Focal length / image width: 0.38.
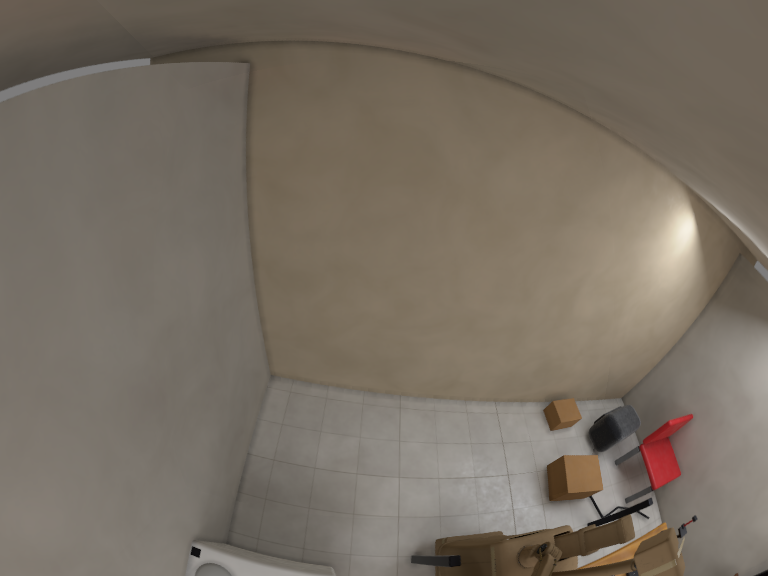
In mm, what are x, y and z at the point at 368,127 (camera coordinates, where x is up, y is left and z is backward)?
(667, 64, -1094)

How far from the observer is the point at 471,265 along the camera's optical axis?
1.512 meters

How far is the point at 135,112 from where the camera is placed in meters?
0.441

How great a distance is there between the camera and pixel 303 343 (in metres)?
1.968

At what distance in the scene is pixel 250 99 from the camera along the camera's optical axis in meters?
0.996

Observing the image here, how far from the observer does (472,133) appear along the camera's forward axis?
108.4 centimetres

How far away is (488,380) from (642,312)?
142.5 centimetres

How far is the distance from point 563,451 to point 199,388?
9.358 ft

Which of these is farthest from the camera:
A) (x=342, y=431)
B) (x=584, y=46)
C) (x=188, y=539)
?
(x=342, y=431)

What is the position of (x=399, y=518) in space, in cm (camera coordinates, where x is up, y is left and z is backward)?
(-155.4, -10.5, -155.2)

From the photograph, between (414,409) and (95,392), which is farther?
(414,409)

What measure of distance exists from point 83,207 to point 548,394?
10.585 ft

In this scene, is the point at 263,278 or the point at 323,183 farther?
the point at 263,278

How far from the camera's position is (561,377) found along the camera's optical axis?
7.226 feet

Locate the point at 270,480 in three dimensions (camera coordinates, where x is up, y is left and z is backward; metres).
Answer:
(-1.313, 0.774, -1.599)

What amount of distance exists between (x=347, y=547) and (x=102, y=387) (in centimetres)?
171.4

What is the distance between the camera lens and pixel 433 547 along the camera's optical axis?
1398 millimetres

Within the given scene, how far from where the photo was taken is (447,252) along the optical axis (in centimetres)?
146.8

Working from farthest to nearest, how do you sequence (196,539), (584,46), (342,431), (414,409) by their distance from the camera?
(414,409) → (342,431) → (196,539) → (584,46)

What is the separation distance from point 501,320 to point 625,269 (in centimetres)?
94.0

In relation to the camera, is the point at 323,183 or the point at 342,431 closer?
the point at 323,183

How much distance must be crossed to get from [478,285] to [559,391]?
1719mm

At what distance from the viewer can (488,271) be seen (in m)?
1.531
